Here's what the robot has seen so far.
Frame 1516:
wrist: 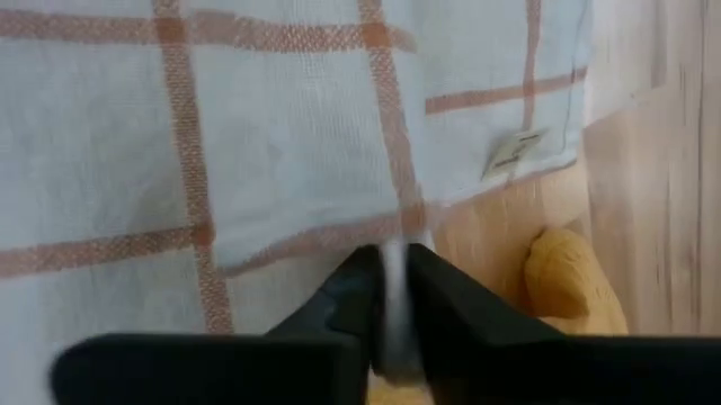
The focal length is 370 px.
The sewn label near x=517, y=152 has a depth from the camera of 19.0 centimeters.
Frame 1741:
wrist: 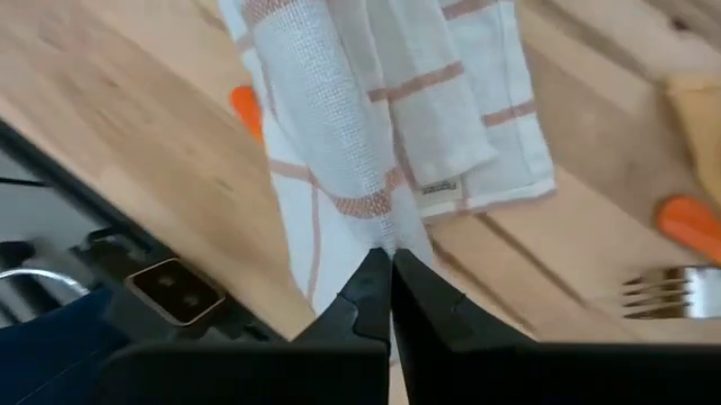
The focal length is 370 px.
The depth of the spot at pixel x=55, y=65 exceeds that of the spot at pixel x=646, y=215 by 4.1 centimeters.
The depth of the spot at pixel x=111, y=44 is 23.5 centimeters.
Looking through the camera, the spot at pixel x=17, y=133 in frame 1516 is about 9.7 centimeters away.
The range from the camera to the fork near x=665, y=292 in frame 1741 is 20.3 centimeters.
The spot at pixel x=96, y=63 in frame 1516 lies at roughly 10.1 centimeters from the camera.
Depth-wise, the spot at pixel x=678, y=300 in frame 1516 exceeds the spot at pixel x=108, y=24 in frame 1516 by 19.9 centimeters.
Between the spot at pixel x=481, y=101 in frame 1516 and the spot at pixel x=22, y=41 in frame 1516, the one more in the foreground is the spot at pixel x=22, y=41 in frame 1516.
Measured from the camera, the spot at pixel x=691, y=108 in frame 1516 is 26.3 centimeters away.
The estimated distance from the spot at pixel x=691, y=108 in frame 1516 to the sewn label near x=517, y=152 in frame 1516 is 18.0 centimeters.
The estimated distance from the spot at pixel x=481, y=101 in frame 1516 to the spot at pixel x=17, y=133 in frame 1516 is 16.7 centimeters.
